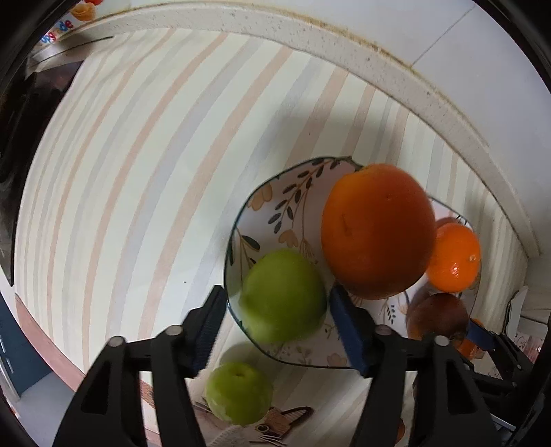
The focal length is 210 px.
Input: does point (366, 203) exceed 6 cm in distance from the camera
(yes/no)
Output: Yes
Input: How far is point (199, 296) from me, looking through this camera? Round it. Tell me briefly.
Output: 16 cm from the camera.
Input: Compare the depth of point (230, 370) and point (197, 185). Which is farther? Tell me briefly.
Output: I think point (197, 185).
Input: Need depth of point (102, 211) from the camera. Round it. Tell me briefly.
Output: Estimated at 15 cm.
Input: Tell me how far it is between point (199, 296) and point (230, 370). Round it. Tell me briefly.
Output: I'd say 7 cm.
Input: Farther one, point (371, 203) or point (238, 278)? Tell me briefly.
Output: Looks like point (238, 278).
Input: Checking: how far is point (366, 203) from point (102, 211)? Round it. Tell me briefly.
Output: Estimated: 22 cm.
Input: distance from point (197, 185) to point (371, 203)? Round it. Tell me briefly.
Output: 13 cm
